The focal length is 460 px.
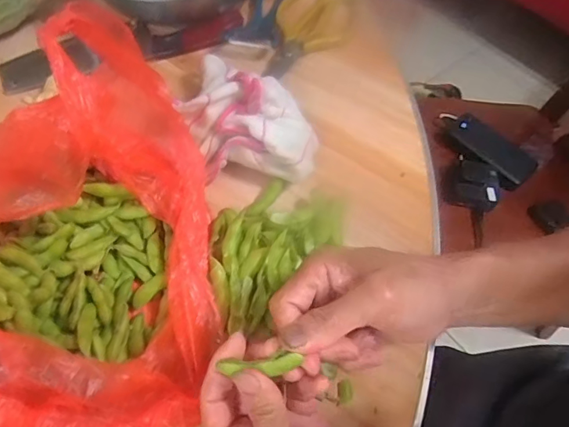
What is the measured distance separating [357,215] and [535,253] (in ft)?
0.469

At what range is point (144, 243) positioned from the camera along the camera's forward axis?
398mm

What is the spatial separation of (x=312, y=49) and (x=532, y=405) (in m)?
0.411

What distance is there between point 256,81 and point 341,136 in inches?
4.44

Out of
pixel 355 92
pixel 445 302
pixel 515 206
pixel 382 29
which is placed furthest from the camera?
pixel 382 29

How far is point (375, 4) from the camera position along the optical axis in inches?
53.13

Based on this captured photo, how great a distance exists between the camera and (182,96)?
512 mm

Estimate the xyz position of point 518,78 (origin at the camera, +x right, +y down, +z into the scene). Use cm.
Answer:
(76.9, -44.7, 165.9)

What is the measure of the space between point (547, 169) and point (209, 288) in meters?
0.735

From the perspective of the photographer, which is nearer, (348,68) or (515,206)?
(348,68)

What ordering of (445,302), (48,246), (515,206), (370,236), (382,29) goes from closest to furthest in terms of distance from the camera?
(445,302), (48,246), (370,236), (515,206), (382,29)

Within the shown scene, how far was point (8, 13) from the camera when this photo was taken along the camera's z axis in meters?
0.498

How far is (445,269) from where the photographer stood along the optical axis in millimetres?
307

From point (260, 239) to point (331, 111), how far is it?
17.3cm

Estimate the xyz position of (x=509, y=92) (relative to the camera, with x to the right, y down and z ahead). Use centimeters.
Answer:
(76.4, -41.7, 171.0)

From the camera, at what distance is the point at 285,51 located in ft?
1.728

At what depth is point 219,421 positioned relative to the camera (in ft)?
0.925

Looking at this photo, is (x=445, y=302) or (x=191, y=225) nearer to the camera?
(x=445, y=302)

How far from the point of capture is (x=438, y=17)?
138.2 cm

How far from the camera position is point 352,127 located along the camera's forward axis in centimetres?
49.0

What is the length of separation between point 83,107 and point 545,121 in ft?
3.016

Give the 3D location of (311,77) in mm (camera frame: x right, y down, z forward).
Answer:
(28, -148, 515)

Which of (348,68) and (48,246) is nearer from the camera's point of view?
(48,246)
